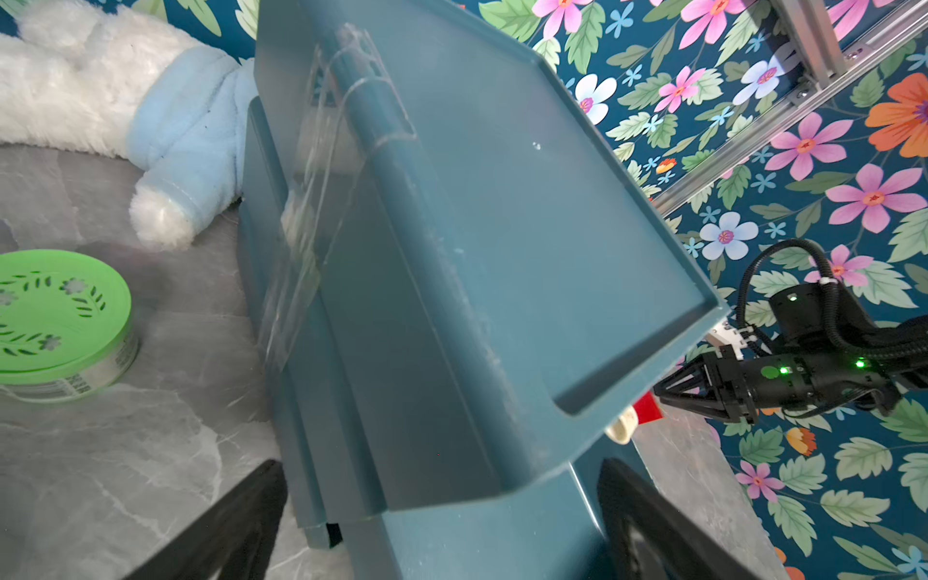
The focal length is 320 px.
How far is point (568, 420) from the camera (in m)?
0.072
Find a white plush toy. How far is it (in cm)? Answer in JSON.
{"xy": [111, 85], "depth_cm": 22.3}
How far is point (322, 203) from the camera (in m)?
0.117
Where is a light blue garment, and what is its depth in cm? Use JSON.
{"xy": [185, 139], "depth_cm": 22.9}
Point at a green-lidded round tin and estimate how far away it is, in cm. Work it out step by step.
Position in the image: (69, 341)
Opposite edges: (69, 252), (69, 399)
Span in pixels = 399 - 252 = 147 px
Physical span ≈ 7.8 cm
Depth = focal length · physical span / span in pixels = 320 · 7.8 / 147 = 17.0 cm
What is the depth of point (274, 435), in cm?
23.3
